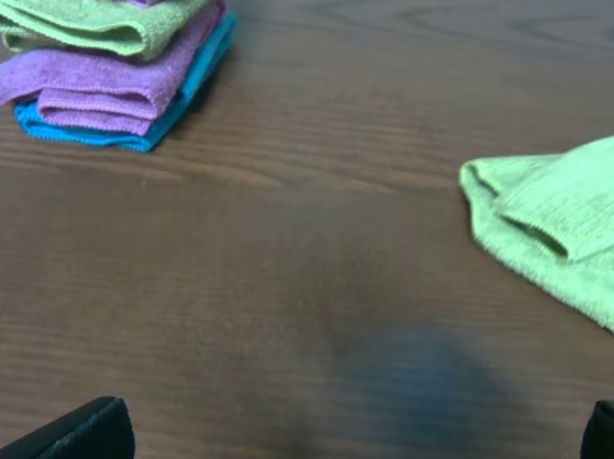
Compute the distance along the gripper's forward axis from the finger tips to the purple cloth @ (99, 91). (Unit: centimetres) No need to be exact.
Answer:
It's 24 cm.
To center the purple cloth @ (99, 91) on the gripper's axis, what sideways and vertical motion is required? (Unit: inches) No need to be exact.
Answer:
It's 6 in to the left and 1 in up in the gripper's frame.
